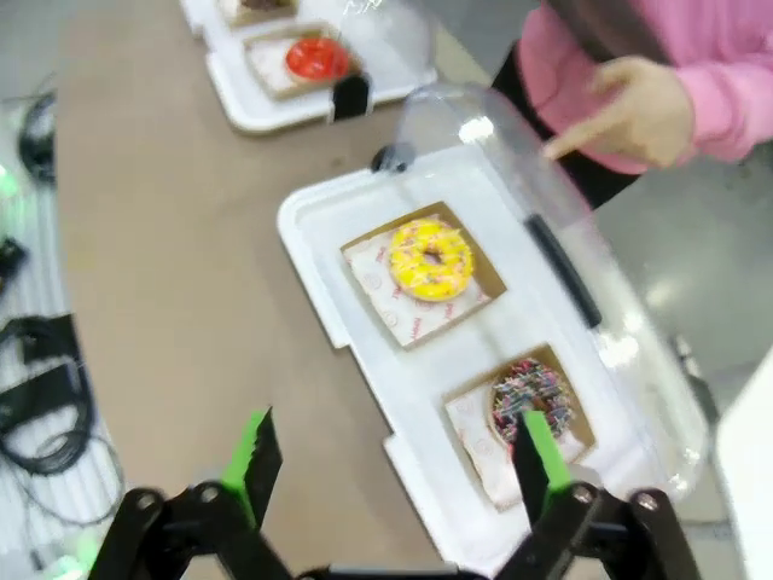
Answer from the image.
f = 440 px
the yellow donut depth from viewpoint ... 49 cm
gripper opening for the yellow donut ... 9 cm
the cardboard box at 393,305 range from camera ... 46 cm
